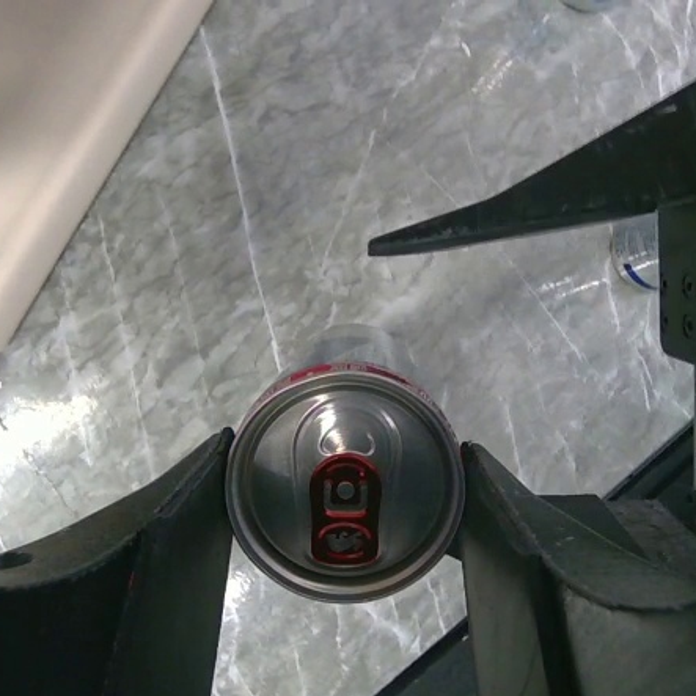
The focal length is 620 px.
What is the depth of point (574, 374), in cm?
38.6
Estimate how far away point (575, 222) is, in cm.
12.2
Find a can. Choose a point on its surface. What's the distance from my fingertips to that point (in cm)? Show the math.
Where the fingertips would meet: pixel (353, 454), depth ≈ 14.9 cm
Can: pixel (343, 467), depth ≈ 13.0 cm
Forward = object depth - fingertip depth = 13.0 - 14.9 = -1.9 cm
Right of the fingertips ≈ -0.1 cm
Down from the fingertips ≈ 0.1 cm
Straight-line distance = √(forward² + right² + down²) = √((-1.9)² + (-0.1)² + 0.1²) = 1.9 cm
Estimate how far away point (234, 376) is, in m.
0.334
